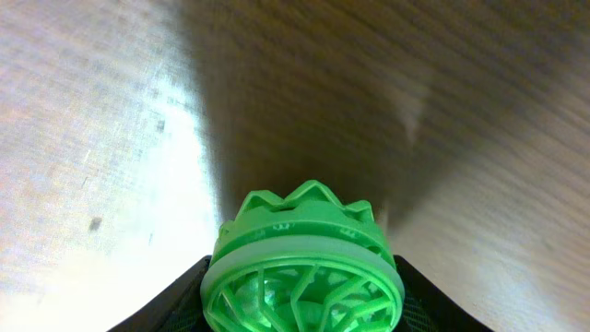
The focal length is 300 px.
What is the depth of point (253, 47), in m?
0.069
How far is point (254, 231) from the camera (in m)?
0.068
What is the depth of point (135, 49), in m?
0.069
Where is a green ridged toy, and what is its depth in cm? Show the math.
Pixel: (301, 276)
Opposite edges: (212, 256), (392, 256)
Apparent span = 392 - 212 = 180 px
Physical span ≈ 4.4 cm
Distance = focal length * physical span / apparent span = 300 * 4.4 / 180 = 7.3 cm
